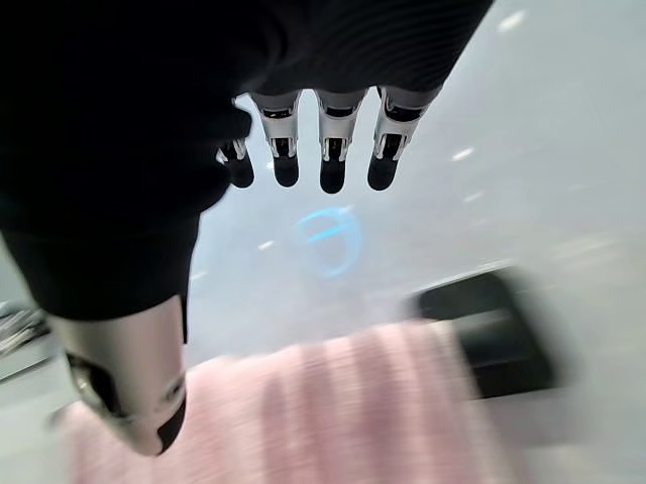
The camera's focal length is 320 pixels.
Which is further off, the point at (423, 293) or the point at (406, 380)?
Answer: the point at (423, 293)
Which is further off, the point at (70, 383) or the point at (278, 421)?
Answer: the point at (70, 383)
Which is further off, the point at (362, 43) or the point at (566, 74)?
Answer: the point at (566, 74)
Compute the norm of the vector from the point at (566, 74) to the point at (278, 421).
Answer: 35.0 centimetres
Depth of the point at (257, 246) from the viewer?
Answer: 37.7 centimetres
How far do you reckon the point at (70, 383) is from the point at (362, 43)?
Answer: 56.6 centimetres
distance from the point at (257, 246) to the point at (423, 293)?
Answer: 19.7 centimetres
